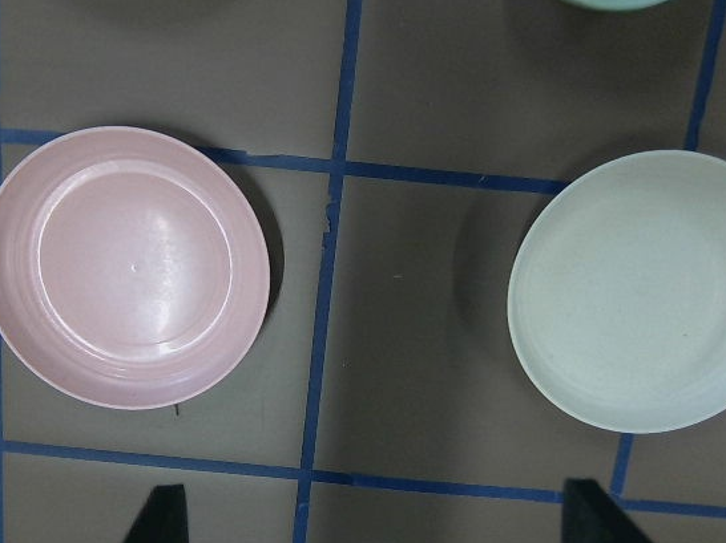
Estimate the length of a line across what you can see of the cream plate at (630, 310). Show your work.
Physical size: about 19.8 cm
Opposite edges: (625, 157), (625, 432)
Apparent size = 432 - 157 = 275 px
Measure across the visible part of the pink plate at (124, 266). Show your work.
Physical size: about 20.3 cm
Opposite edges: (124, 128), (124, 409)
Apparent size = 409 - 128 = 281 px
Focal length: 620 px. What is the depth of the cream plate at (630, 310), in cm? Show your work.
Distance from the camera = focal length * physical size / apparent size = 620 * 19.8 / 275 = 44.6 cm
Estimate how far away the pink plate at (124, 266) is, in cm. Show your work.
Distance from the camera = focal length * physical size / apparent size = 620 * 20.3 / 281 = 44.8 cm
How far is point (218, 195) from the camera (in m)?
0.434
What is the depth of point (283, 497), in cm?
49.1
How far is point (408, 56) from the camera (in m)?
0.420
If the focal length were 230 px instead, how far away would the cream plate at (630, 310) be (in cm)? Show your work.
Distance from the camera = focal length * physical size / apparent size = 230 * 19.8 / 275 = 16.6 cm
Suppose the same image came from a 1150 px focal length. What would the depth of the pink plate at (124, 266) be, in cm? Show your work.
Distance from the camera = focal length * physical size / apparent size = 1150 * 20.3 / 281 = 83.1 cm
